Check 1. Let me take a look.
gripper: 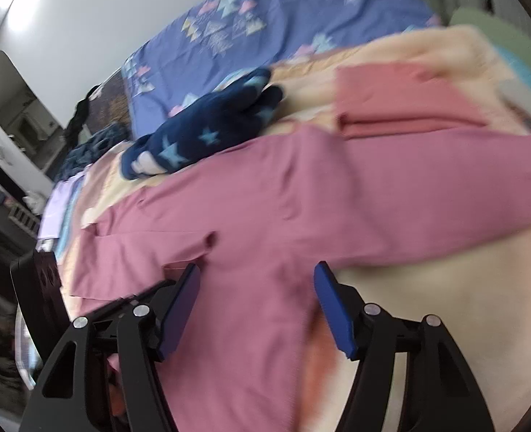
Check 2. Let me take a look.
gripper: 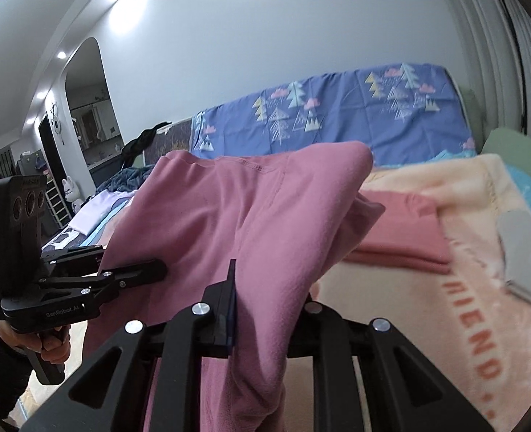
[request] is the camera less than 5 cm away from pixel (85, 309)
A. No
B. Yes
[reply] A
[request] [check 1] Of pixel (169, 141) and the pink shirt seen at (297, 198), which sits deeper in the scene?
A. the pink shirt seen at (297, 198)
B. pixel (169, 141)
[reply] B
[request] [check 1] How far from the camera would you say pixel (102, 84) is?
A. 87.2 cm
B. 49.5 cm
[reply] A
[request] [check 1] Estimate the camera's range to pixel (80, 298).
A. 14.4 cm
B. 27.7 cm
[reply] B
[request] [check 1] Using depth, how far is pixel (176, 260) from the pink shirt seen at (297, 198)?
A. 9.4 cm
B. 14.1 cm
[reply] B
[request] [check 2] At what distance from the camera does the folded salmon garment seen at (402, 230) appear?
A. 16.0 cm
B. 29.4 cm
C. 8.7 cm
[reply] B
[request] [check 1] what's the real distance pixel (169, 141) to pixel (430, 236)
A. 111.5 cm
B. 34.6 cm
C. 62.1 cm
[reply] B
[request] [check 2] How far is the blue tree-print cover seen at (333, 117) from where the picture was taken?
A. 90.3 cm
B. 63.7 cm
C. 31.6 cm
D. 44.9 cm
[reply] A
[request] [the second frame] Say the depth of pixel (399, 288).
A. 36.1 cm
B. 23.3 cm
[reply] B
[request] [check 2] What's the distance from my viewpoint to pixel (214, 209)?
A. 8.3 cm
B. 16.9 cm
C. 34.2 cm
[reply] B
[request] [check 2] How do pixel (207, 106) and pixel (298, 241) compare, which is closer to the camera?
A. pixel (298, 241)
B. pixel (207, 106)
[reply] A
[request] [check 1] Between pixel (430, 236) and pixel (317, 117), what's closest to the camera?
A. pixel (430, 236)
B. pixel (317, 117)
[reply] A
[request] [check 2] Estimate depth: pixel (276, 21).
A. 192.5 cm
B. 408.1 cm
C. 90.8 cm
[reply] C
